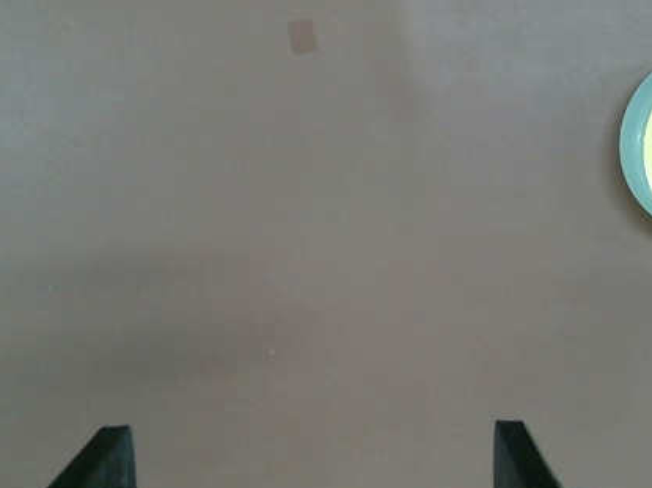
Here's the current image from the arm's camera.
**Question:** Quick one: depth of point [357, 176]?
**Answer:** about 58.0 centimetres

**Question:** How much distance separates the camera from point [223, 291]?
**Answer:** about 60.6 centimetres

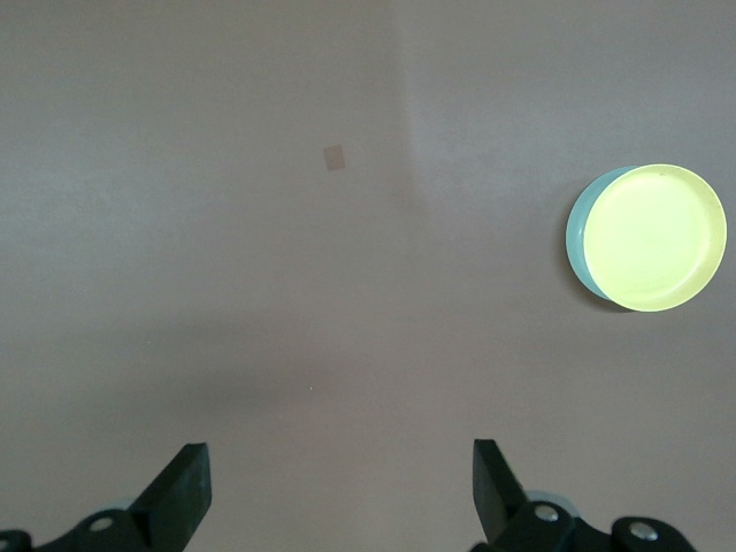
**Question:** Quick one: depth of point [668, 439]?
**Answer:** about 63.1 centimetres

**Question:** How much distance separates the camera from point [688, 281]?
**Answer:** about 57.9 centimetres

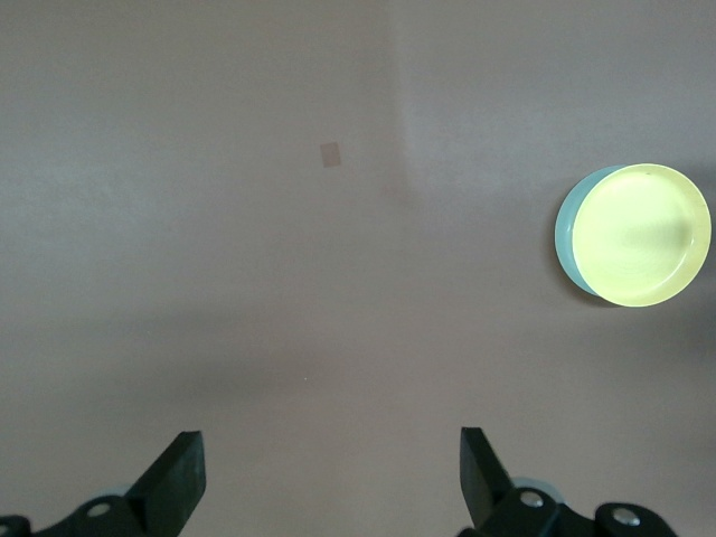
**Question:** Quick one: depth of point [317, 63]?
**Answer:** about 55.0 centimetres

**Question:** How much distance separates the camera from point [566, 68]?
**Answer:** about 55.9 centimetres

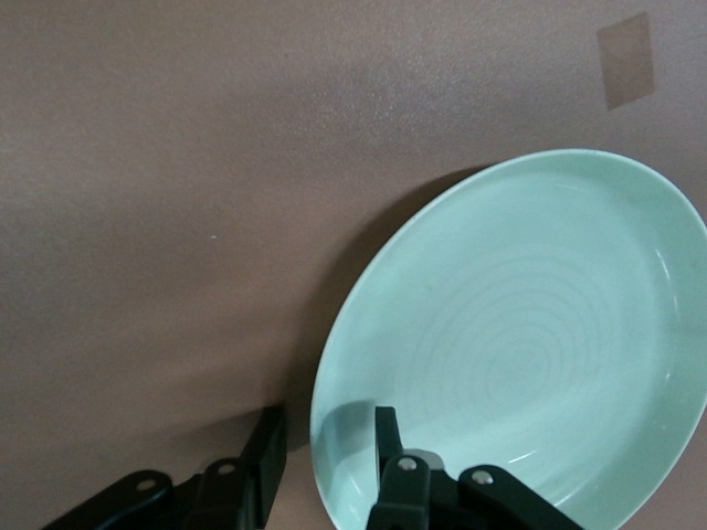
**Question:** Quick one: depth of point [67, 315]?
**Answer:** about 12.8 centimetres

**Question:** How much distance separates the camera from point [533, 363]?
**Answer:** about 18.3 centimetres

